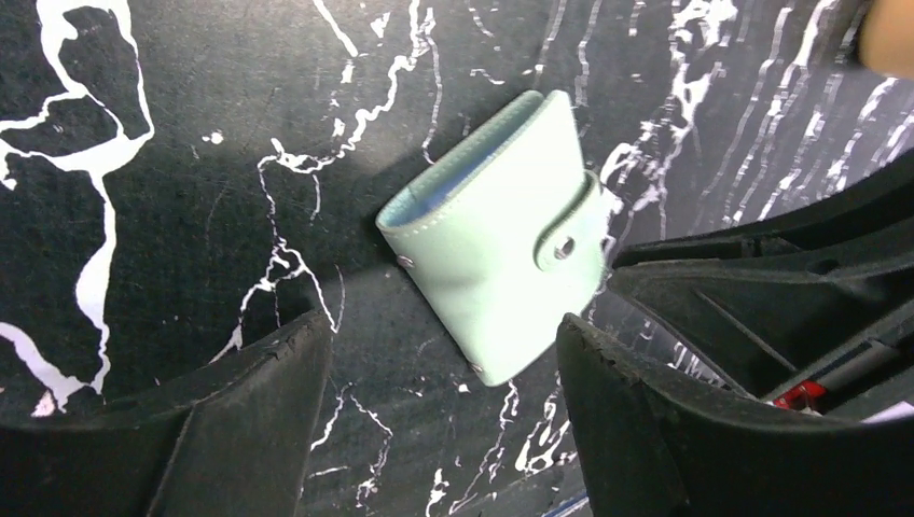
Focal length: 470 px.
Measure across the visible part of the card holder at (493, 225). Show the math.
Actual span ≈ 8.1 cm
Edges: (427, 298), (597, 179)
Span in the image = √((597 − 427)² + (298 − 179)²) = 208 px
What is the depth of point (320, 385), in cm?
13.8
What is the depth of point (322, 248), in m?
0.145
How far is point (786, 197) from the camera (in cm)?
33.6
